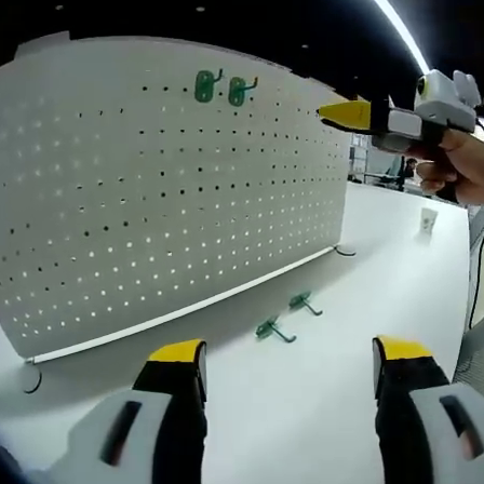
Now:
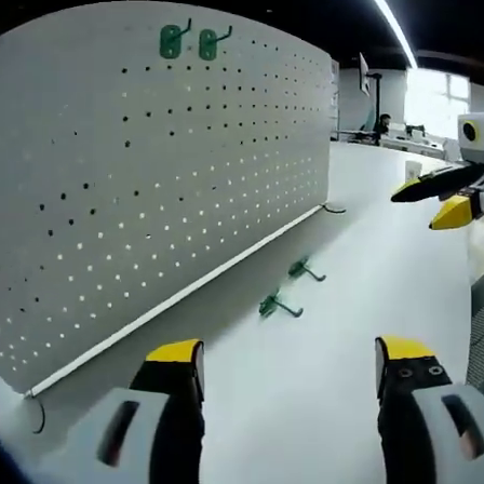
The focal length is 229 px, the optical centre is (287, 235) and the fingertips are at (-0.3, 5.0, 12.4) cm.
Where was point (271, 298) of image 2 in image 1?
[268, 323]
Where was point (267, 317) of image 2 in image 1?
[263, 339]
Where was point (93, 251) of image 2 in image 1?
[121, 256]
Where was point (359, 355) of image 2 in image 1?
[352, 380]
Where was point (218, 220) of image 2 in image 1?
[233, 250]
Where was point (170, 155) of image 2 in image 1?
[196, 187]
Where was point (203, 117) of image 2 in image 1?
[229, 157]
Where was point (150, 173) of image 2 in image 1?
[177, 200]
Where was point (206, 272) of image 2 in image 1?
[216, 294]
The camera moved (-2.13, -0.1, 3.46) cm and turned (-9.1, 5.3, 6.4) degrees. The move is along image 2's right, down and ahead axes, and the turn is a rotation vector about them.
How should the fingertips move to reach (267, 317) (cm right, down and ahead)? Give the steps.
Match in image 1: (263, 339)
Lens distortion: too large to triangulate
Estimated depth ≈ 25.9 cm
Right of the camera ≈ -2.4 cm
Down from the camera ≈ 9.7 cm
From the fingertips = (right, down, depth) - fingertips = (-2.4, 9.7, 25.9) - (-0.3, 5.0, 12.4) = (-2.1, 4.7, 13.5) cm
Between the fingers? no
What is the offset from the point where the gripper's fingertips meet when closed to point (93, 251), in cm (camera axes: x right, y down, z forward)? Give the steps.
Match in image 1: (121, 256)
Lens distortion: too large to triangulate
Estimated depth ≈ 16.7 cm
Right of the camera ≈ -19.5 cm
Down from the camera ≈ 1.6 cm
From the fingertips = (right, down, depth) - fingertips = (-19.5, 1.6, 16.7) - (-0.3, 5.0, 12.4) = (-19.2, -3.4, 4.3) cm
Between the fingers? no
